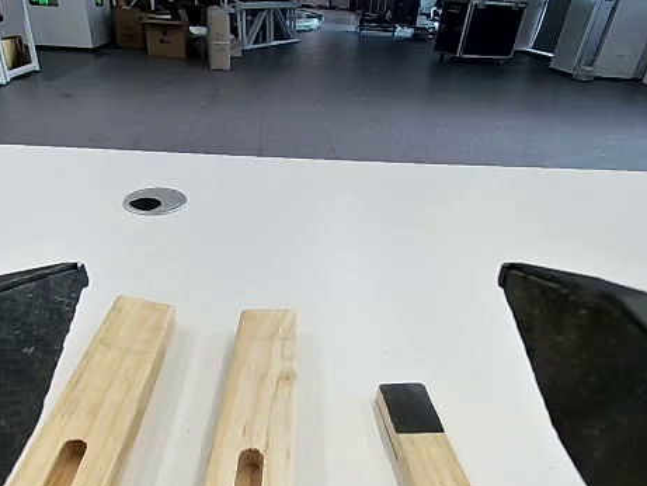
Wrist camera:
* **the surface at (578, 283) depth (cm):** 7.5
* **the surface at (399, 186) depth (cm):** 48.5
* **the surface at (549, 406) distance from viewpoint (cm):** 8.0
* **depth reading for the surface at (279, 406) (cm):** 19.4
